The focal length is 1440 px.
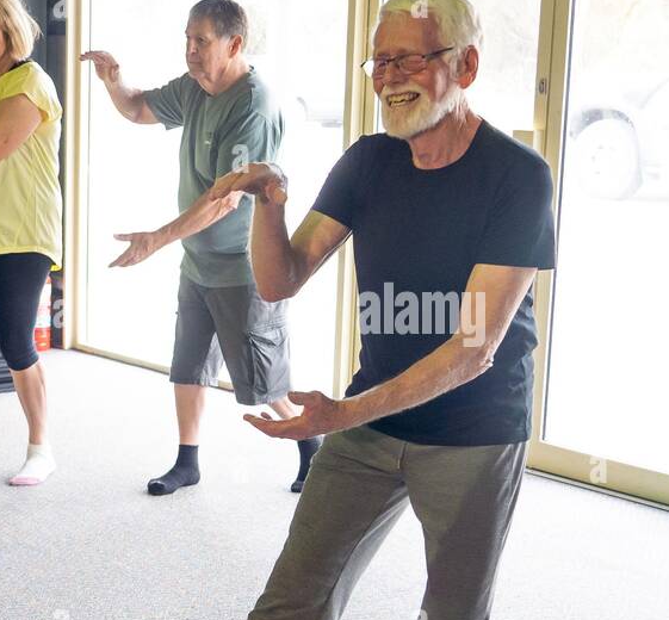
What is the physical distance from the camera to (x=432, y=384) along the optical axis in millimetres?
2530

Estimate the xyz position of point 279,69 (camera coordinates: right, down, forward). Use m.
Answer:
(-0.26, -1.16, 7.07)

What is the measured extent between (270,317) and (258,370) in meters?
0.18

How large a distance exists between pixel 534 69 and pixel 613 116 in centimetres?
35

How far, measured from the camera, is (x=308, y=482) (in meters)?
2.74

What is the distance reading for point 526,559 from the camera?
448 centimetres

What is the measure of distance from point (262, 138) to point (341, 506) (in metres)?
2.22

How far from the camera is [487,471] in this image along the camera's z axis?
2704 mm

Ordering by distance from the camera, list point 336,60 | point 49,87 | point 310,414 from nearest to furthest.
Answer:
1. point 310,414
2. point 49,87
3. point 336,60

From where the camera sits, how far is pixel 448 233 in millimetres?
2665

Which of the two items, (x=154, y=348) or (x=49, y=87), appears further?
(x=154, y=348)

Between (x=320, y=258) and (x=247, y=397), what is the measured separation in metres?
2.12

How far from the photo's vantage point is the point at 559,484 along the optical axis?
5.33 m

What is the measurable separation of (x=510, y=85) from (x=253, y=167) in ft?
9.73

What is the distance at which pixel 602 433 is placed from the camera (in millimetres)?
5445

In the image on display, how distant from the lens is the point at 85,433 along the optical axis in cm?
586

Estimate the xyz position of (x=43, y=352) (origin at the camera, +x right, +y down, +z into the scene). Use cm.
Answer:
(-147, 22, 743)

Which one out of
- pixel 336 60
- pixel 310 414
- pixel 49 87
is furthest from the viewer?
pixel 336 60

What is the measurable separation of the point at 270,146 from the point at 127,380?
2360mm

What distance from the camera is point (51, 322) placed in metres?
7.61

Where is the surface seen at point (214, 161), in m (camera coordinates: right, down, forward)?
(-0.39, -0.48, 4.78)

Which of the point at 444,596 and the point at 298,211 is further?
the point at 298,211

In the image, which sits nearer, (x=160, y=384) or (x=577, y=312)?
(x=577, y=312)
